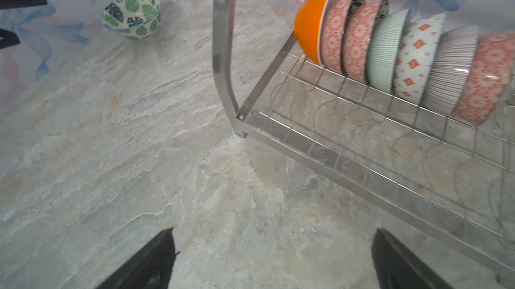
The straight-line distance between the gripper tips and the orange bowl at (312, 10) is 29.9 cm.
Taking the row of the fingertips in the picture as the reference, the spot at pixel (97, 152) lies above it.
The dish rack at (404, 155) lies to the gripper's right.
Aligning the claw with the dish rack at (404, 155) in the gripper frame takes 20.4 cm right and 10.4 cm down.
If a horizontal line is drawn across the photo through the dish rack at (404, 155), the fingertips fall below it.
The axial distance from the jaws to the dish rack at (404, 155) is 20.3 cm.
